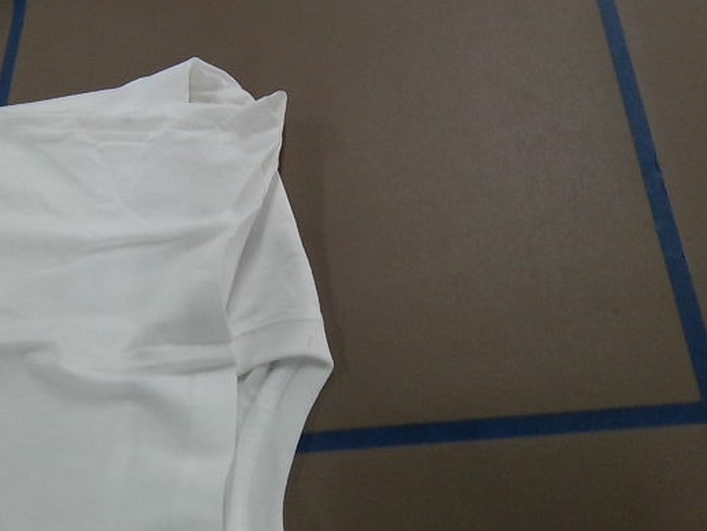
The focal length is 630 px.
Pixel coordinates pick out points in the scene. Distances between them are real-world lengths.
Compute the norm of the vector from point <211, 147> to point <175, 80>. No need to be exact.

6 cm

What's the z-distance of point <647, 44> from the camera? No need to be exact.

37 cm

Work out how far point <211, 147> is from the camera's viewpoint. No need to be exact.

39 cm

